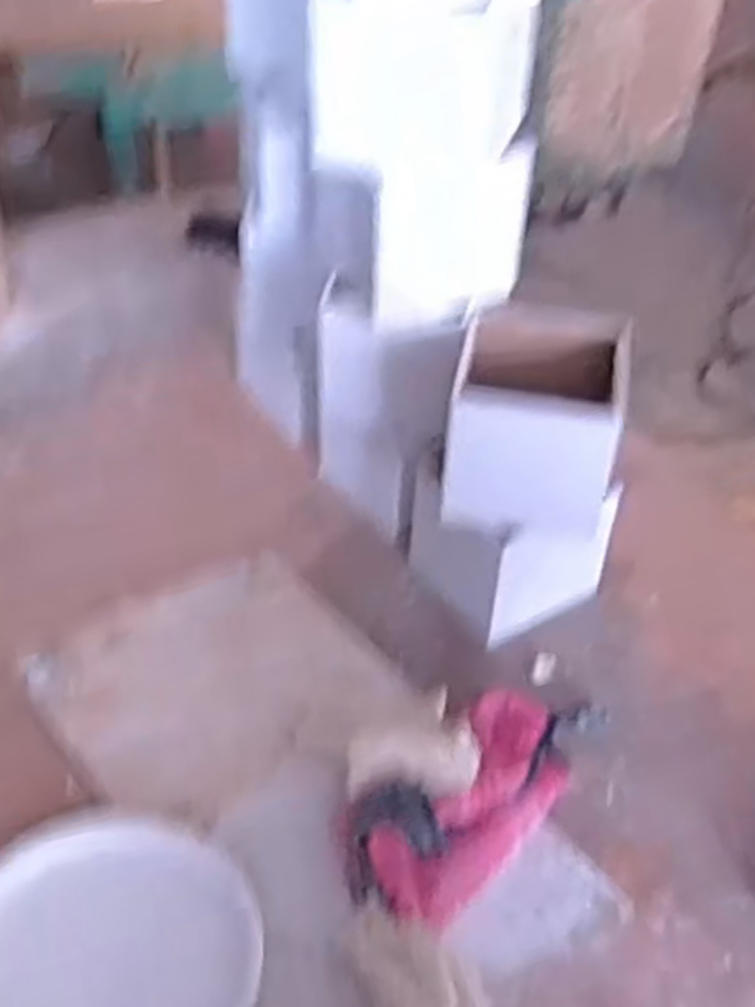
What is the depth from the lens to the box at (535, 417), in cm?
78.1
